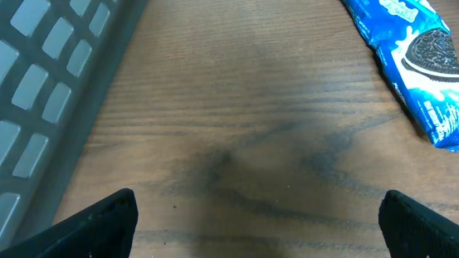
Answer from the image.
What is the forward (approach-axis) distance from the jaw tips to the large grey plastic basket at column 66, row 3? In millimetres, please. Roughly 110 millimetres.
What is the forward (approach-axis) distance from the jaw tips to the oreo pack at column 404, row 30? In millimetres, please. Roughly 130 millimetres.
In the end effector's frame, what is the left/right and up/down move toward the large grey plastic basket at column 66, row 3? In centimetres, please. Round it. Left 12 centimetres, up 6 centimetres.
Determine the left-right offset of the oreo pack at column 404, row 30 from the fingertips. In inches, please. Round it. Right 4 inches.
